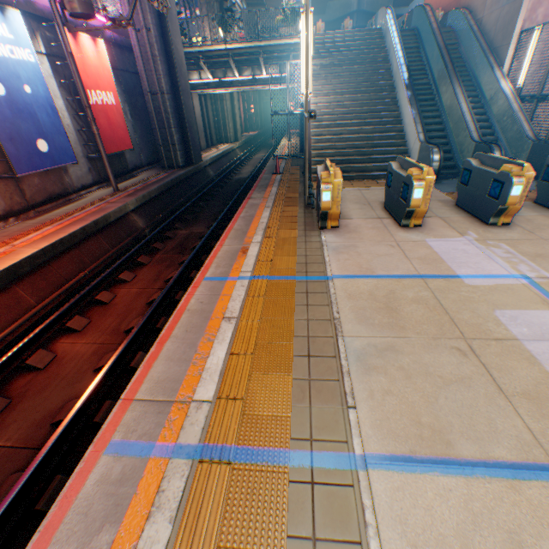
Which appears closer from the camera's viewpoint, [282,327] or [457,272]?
[282,327]

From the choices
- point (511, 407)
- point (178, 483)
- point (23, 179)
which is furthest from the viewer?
point (23, 179)

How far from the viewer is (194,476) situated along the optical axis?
234 centimetres

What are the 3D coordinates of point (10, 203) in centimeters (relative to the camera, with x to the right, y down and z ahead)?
(-845, -227, 879)

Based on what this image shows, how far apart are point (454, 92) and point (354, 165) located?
17.4 feet

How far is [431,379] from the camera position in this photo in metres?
3.01

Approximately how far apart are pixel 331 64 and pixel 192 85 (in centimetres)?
1152

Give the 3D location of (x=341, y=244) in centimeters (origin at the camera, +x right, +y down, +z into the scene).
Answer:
(150, -68, 610)

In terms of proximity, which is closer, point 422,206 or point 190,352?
point 190,352

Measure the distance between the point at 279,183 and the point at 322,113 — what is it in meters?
4.30

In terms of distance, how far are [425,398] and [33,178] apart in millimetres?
12830

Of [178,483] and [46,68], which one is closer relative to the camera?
[178,483]

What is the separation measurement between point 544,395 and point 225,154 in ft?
80.7

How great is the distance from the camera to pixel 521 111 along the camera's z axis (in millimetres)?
10820

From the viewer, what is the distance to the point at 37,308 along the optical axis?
6332mm

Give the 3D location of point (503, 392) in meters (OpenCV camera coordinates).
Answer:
(2.36, 1.22, 2.83)

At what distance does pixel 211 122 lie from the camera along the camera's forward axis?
25719 mm

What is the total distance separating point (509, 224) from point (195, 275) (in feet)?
25.8

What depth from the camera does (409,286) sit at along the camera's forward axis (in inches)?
179

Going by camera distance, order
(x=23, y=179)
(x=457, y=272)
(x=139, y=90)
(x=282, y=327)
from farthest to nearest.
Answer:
1. (x=139, y=90)
2. (x=23, y=179)
3. (x=457, y=272)
4. (x=282, y=327)

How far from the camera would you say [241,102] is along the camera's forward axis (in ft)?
127

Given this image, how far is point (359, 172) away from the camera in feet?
37.0

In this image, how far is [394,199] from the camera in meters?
7.17
